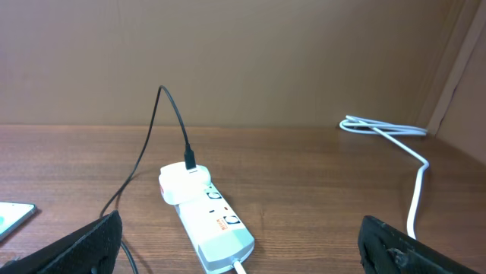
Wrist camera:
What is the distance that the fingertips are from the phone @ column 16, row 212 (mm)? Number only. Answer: 398
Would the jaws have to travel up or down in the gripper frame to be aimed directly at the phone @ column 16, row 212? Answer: down
